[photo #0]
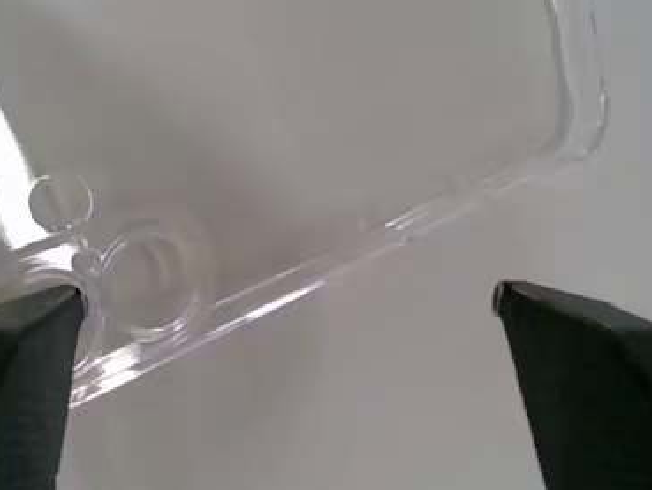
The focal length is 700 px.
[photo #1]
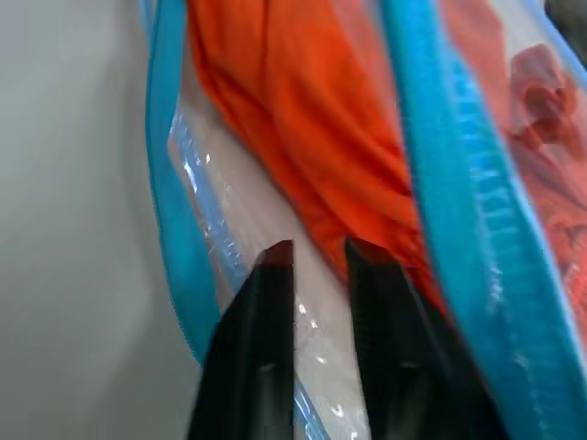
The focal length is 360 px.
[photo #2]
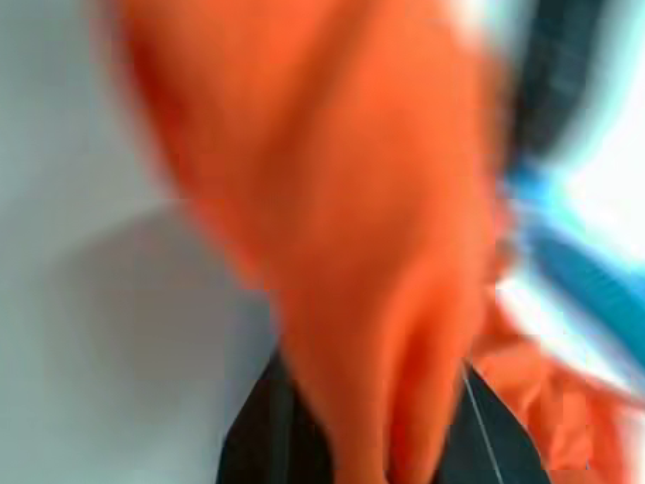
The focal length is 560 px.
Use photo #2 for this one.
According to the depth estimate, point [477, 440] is 6.3 cm from the camera.
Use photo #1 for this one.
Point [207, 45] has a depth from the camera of 13.1 cm.
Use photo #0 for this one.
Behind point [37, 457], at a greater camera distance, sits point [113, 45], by 3.5 cm.
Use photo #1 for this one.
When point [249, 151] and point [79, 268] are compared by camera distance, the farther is point [249, 151].
